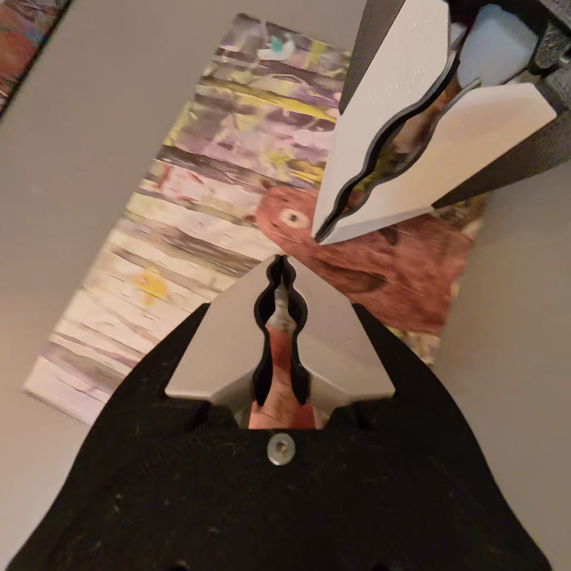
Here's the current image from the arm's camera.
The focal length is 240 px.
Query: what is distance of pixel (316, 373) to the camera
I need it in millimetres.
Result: 70 millimetres.
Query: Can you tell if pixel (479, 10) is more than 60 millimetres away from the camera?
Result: Yes.
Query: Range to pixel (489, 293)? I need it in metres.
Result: 0.148 metres.
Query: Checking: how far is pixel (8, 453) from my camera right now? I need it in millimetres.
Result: 140 millimetres.
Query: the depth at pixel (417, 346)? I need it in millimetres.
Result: 144 millimetres.
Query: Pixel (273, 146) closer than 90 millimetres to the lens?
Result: No.
